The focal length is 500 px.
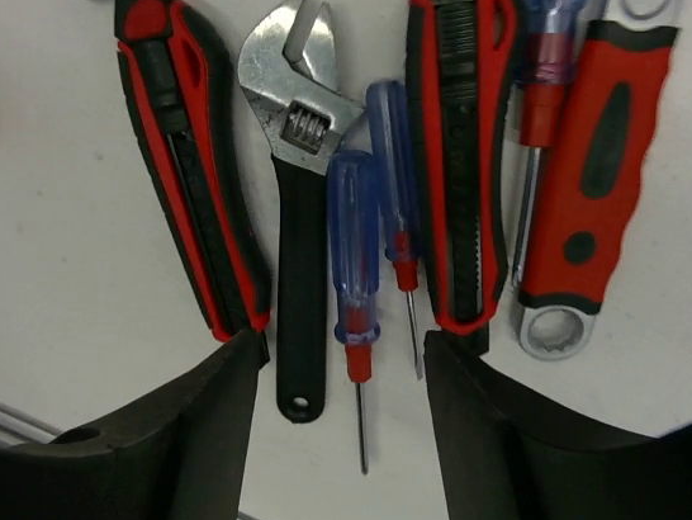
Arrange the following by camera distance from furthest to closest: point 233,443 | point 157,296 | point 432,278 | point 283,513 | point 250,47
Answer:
point 283,513 > point 157,296 > point 432,278 > point 250,47 > point 233,443

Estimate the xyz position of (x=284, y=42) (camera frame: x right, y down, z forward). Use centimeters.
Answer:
(-2.2, -7.8, 18.0)

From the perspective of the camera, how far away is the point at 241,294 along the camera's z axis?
0.21 m

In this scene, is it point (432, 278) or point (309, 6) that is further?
point (432, 278)

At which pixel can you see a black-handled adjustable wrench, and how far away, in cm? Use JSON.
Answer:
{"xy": [301, 273], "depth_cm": 21.4}

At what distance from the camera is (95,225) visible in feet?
0.73

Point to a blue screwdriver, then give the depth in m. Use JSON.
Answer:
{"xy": [354, 261], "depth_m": 0.207}

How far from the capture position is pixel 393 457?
10.16 inches

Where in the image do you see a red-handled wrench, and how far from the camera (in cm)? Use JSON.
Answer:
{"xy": [587, 173], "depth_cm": 18.0}

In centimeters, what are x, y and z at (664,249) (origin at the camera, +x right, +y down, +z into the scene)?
(13.1, -0.4, 20.2)

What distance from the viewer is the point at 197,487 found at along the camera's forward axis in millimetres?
88

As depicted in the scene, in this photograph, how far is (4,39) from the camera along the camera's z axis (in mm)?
195

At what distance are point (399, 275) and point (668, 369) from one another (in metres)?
0.13

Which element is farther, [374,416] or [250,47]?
[374,416]

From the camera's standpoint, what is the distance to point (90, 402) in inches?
10.41

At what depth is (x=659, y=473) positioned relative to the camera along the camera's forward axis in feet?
0.14

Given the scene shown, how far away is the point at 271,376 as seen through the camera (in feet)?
0.80

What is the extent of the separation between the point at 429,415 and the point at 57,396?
0.647ft

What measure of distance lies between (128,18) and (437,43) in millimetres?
108

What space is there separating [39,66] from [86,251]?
3.14 inches
